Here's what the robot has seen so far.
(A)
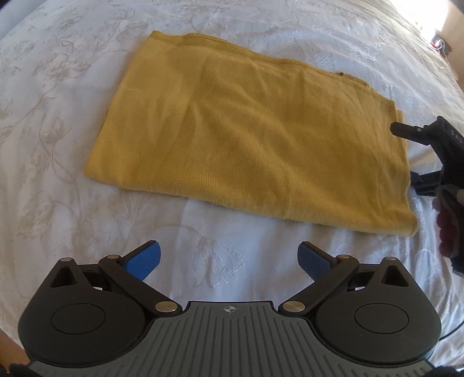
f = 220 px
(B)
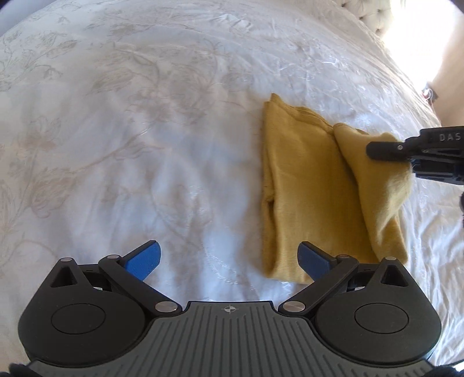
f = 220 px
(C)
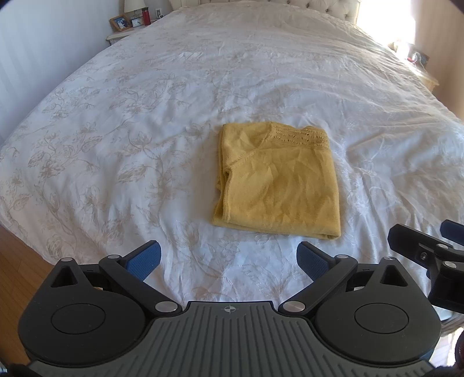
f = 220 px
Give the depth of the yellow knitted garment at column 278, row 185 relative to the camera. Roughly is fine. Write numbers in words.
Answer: three hundred thirty-nine millimetres
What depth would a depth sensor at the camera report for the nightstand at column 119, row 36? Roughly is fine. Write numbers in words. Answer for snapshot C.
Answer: one thousand three hundred four millimetres
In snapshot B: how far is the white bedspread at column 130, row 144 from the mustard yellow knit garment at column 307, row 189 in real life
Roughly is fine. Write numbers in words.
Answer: one hundred ninety-nine millimetres
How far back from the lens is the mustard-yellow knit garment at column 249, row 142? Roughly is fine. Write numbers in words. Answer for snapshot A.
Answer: two hundred eight millimetres
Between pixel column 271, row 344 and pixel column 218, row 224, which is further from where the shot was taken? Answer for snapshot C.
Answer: pixel column 218, row 224
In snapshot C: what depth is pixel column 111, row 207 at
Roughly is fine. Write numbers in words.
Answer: three hundred forty millimetres
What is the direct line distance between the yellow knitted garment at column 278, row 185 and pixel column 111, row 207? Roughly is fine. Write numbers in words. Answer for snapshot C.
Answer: two hundred eighty-seven millimetres
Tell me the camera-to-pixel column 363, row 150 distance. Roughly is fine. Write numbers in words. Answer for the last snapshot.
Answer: four hundred fourteen millimetres
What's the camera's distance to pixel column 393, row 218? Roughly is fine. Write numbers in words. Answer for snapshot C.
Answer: three hundred twenty millimetres
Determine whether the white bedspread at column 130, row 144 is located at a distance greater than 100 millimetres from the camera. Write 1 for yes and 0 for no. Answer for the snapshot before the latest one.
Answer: 1
